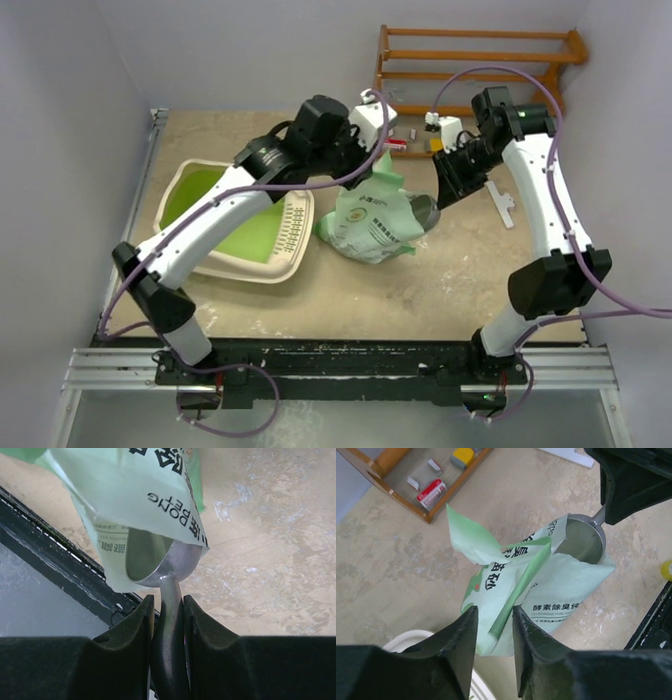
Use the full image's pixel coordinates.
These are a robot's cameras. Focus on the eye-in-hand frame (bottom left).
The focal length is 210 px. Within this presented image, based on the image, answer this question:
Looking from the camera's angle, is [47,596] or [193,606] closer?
[193,606]

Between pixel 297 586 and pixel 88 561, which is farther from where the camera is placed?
pixel 88 561

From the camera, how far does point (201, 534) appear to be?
0.16 m

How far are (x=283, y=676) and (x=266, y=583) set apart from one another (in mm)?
360

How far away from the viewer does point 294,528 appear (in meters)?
0.30

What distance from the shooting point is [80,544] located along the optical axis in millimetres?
437

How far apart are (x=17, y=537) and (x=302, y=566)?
57.6 cm

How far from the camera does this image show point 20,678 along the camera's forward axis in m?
0.03

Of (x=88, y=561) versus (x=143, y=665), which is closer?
(x=143, y=665)

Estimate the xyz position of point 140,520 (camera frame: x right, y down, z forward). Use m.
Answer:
(-0.015, -0.030, 0.119)

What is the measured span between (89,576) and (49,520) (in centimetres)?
14.0

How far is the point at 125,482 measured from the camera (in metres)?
0.12

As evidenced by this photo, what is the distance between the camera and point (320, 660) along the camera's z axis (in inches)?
1.26

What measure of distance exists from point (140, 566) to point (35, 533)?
0.41 meters

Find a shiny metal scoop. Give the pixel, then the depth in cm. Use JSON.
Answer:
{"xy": [169, 605], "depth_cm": 13.0}

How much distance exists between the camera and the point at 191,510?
14.7 cm

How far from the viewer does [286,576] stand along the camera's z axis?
34.0 centimetres

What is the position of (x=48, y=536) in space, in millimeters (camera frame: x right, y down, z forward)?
(-255, -80, 450)
